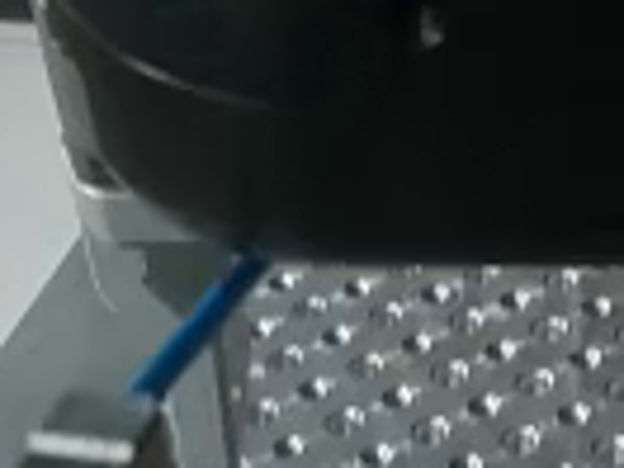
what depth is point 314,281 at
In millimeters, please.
364 millimeters
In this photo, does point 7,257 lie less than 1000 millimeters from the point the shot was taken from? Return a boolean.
false
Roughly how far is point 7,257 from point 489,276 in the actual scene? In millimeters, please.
1357 millimeters
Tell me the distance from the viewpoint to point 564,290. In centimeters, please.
35.0 centimeters
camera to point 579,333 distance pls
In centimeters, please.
33.6 centimeters
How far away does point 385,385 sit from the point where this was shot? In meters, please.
0.327 meters
